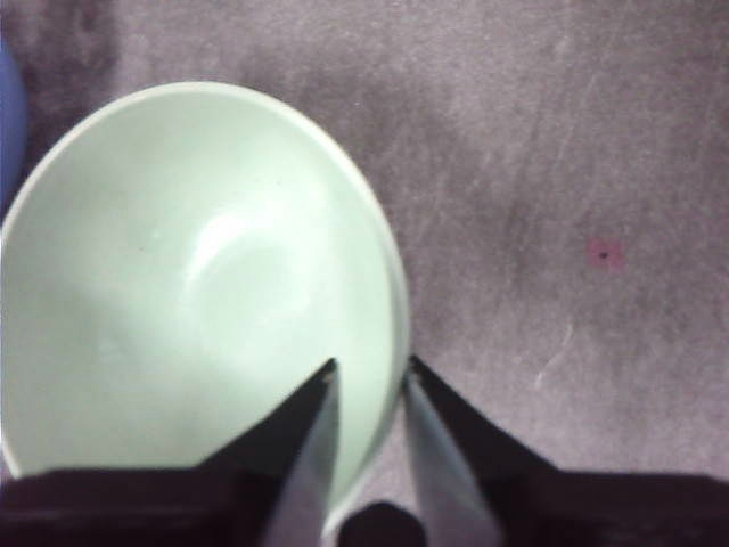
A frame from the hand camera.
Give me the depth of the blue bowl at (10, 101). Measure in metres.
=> It's about 0.189m away.
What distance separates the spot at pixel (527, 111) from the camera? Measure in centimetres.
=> About 16.8cm.
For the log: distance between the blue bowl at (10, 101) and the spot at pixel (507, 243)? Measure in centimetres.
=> Best guess: 18.7cm.
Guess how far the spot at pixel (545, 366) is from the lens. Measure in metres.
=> Estimated at 0.164m.
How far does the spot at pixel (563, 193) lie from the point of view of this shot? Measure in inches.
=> Looks like 6.5in.
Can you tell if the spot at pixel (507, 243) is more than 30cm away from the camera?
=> nope
